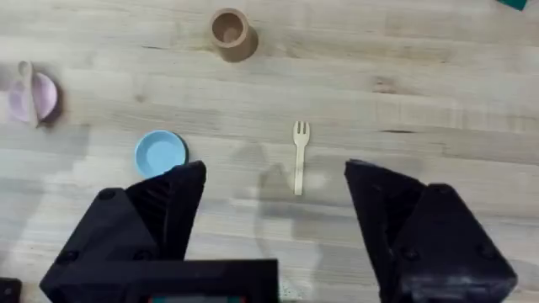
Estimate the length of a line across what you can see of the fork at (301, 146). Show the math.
Physical span ≈ 11.2 cm
Opposite edges: (301, 121), (301, 194)
Apparent span = 194 - 121 = 73 px
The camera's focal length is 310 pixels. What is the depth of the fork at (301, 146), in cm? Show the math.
Depth = focal length * physical span / apparent span = 310 * 11.2 / 73 = 47.6 cm
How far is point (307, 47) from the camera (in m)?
0.486
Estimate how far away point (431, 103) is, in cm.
47.3
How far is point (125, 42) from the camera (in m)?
0.496
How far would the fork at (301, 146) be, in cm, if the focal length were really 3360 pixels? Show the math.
Depth = focal length * physical span / apparent span = 3360 * 11.2 / 73 = 515.5 cm
